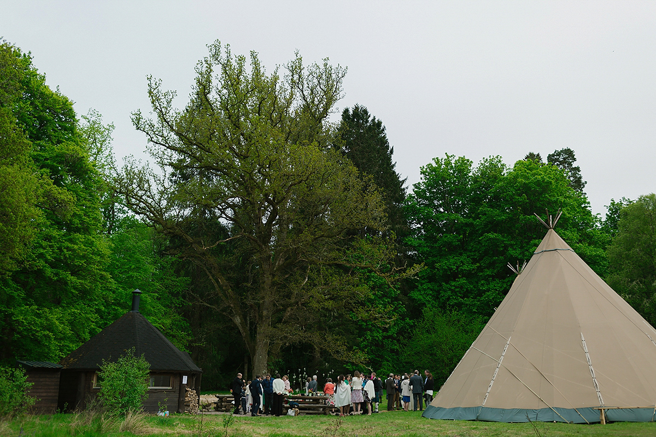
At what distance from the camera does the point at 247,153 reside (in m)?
22.2

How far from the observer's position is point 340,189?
75.8ft

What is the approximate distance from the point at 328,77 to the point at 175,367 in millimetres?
15410

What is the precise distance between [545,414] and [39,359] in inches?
735

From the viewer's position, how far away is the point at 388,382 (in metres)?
19.7

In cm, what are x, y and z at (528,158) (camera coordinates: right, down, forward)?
(1688, -507, 4419)

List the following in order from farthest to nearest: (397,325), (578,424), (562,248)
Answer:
1. (397,325)
2. (562,248)
3. (578,424)

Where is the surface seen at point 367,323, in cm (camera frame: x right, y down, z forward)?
(248, 654, 3288)

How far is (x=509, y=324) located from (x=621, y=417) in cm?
366

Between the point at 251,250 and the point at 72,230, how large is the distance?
8.63m

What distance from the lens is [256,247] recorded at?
25531 mm

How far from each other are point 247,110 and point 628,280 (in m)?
23.3

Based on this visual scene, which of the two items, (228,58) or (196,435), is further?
(228,58)

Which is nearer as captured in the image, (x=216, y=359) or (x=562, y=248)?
(x=562, y=248)

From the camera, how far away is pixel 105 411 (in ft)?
40.3

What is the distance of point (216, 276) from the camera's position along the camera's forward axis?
2478 cm

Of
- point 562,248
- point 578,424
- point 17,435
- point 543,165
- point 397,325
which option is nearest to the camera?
point 17,435

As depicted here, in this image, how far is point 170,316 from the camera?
30922 millimetres

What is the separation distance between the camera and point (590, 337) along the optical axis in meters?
13.4

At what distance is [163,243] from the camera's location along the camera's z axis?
3659 centimetres

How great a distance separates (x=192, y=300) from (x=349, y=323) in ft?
33.2

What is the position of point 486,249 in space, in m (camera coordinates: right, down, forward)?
(10.28, 2.04, 34.06)
